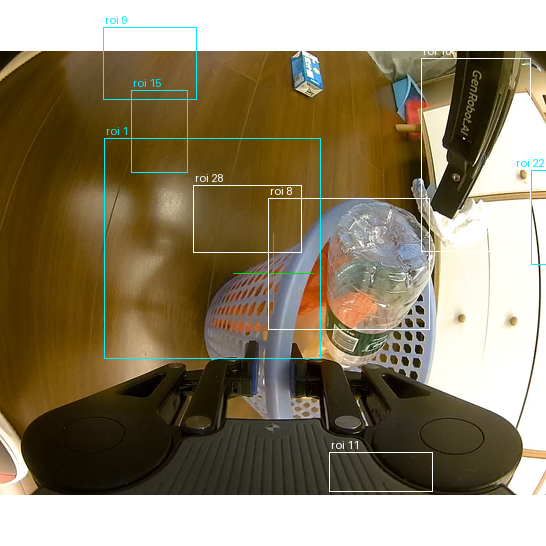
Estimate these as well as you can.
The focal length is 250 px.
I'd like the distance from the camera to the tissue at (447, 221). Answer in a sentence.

The depth is 0.140 m.

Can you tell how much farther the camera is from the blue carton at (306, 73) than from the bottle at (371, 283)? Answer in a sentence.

The gap is 0.260 m.

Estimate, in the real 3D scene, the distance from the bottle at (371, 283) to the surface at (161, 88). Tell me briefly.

Looks like 0.383 m.

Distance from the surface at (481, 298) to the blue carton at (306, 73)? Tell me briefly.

Estimated: 0.646 m.

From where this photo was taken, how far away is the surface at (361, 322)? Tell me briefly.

Somewhere near 0.120 m.

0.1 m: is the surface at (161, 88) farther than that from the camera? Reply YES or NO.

YES

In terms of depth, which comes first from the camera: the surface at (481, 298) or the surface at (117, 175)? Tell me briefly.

Should be the surface at (117, 175).

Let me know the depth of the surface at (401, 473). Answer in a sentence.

I'd say 0.034 m.

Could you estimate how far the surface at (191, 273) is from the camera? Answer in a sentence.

I'd estimate 0.310 m.

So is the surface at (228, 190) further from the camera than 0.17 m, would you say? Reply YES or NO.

YES

